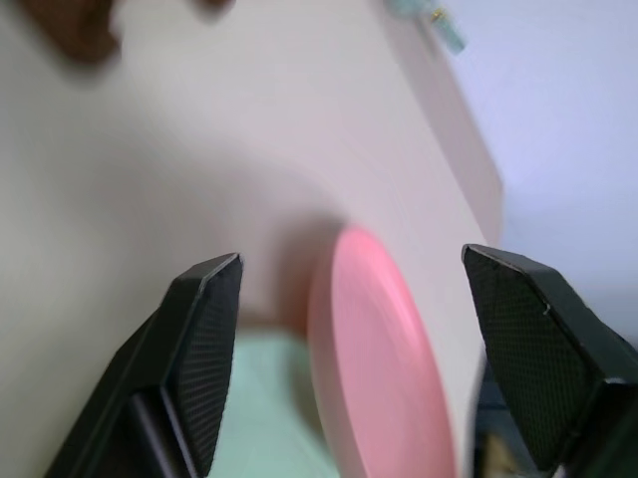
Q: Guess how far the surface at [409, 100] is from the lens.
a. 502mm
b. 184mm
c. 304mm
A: a
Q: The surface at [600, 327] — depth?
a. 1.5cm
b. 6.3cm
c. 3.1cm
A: b
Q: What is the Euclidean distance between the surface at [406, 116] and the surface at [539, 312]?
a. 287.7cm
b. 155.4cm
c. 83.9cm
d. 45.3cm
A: d
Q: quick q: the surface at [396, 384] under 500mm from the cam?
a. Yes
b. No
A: a
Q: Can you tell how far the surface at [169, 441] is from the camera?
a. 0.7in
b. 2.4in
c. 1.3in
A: b
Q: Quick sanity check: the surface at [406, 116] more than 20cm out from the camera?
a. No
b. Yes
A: b
